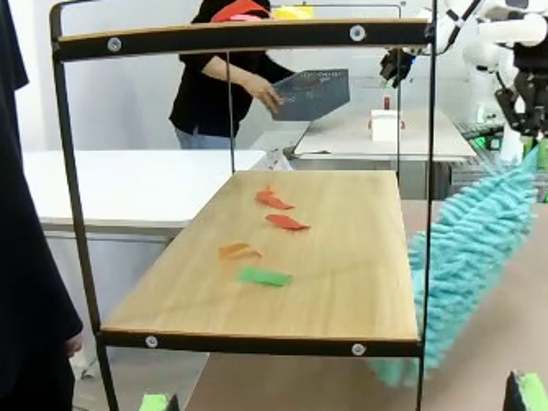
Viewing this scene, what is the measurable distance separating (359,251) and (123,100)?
2.222m

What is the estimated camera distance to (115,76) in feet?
7.930

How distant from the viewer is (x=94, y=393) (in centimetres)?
200.4

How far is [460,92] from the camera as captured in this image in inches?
114.97

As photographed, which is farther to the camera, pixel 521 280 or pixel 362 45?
pixel 521 280

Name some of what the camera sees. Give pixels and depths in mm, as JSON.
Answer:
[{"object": "duster", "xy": [468, 262], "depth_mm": 534}, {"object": "shelf", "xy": [288, 251], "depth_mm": 465}]

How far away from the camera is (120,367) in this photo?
86.20 inches

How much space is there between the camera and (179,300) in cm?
38.9

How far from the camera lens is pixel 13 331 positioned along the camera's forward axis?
0.599 metres

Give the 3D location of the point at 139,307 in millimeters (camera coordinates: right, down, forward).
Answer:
(-89, 67, 382)

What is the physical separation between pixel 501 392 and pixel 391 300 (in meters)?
0.238

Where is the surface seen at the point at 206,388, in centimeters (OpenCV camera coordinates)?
(-6.7, 17.9, 55.9)

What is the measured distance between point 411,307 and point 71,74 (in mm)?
1947

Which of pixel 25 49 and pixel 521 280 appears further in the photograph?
pixel 25 49

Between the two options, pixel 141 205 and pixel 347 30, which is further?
pixel 141 205

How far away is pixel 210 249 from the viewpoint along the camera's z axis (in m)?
0.476

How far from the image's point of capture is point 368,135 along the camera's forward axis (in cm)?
216.8

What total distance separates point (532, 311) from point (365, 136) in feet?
4.935
